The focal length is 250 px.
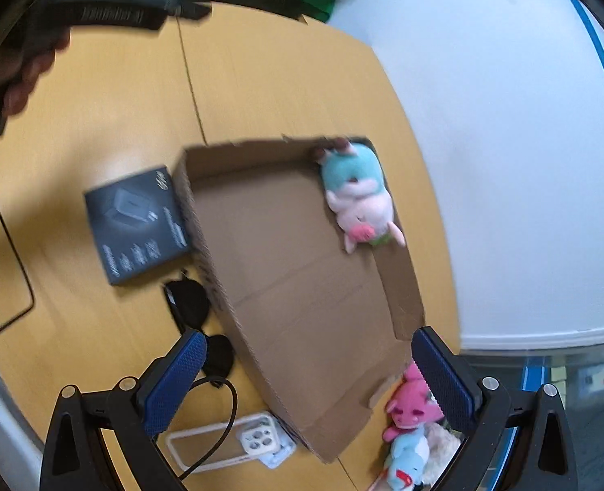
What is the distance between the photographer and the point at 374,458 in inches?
17.60

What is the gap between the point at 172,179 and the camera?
0.25 m

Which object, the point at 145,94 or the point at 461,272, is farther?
the point at 461,272

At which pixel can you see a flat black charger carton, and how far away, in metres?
(139, 222), 0.214 metres

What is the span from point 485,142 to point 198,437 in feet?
3.40

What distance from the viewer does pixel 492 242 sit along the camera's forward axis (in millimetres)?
708

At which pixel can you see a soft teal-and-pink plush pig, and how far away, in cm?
[358, 196], 38.0 cm

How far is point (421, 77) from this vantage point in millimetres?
682

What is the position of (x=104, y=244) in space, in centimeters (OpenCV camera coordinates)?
(-19.4, -0.3, 18.8)

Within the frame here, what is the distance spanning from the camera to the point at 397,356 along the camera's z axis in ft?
1.51

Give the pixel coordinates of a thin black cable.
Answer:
(234, 405)

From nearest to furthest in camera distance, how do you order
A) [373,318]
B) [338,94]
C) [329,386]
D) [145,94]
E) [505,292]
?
[145,94] < [329,386] < [373,318] < [338,94] < [505,292]

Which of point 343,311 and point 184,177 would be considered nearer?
point 184,177

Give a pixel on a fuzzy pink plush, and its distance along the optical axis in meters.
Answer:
(409, 409), 0.439 meters

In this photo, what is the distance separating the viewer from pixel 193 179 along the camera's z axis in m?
0.29

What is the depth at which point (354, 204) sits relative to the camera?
1.284ft

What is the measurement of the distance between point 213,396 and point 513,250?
3.172 ft

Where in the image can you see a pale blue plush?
[405,462]

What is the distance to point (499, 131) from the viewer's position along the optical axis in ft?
1.84

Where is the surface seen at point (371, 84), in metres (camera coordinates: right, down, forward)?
(0.217, -0.520, 0.659)

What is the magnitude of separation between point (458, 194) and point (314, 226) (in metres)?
0.66

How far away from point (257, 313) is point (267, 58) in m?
0.48

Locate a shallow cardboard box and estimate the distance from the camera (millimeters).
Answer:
(303, 283), 381 millimeters
